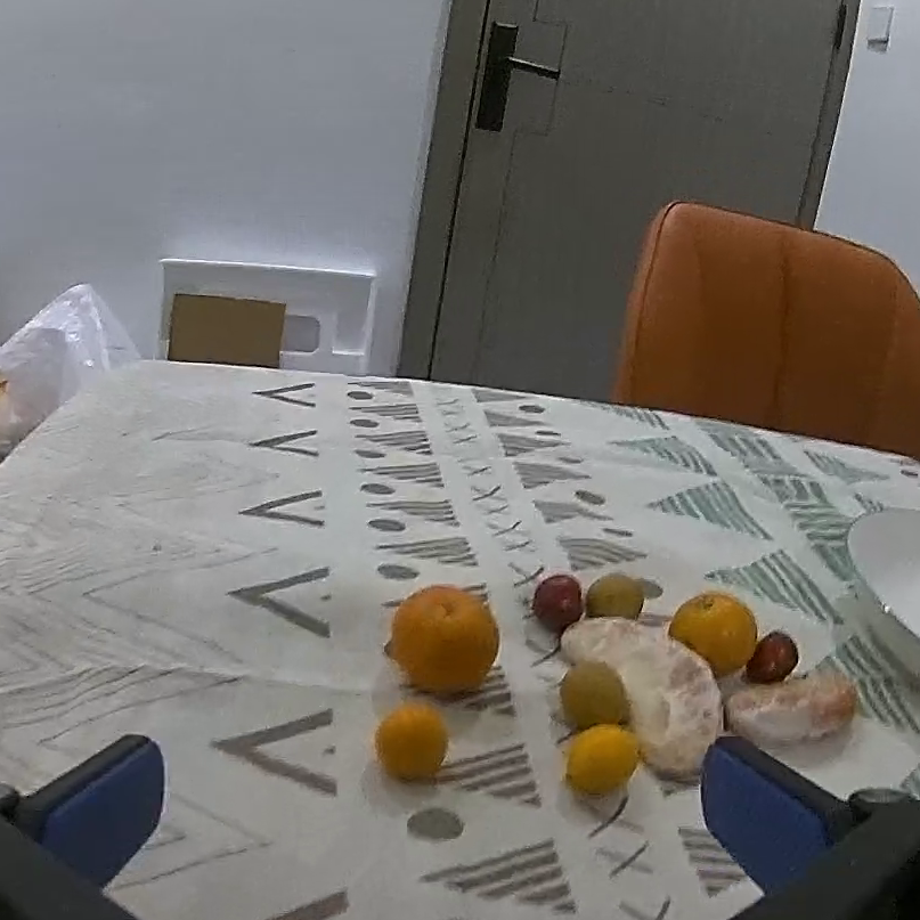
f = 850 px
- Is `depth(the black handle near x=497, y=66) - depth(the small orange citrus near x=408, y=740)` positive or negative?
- positive
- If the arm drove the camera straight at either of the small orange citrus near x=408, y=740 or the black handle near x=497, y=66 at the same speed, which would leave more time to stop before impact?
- the black handle
